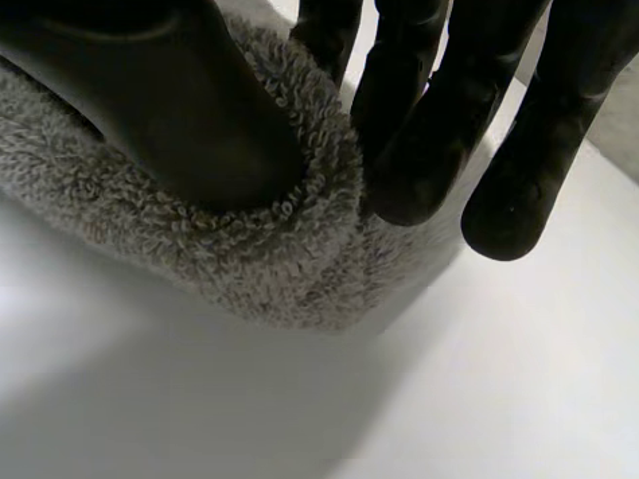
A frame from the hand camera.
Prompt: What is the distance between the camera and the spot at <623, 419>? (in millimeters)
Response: Approx. 236 mm

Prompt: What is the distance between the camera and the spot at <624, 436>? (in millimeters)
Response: Approx. 228 mm

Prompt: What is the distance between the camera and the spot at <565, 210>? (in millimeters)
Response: Approx. 425 mm

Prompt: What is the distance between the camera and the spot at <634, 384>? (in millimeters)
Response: Approx. 260 mm

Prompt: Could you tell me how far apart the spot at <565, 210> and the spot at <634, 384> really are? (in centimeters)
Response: Approx. 19.6 cm

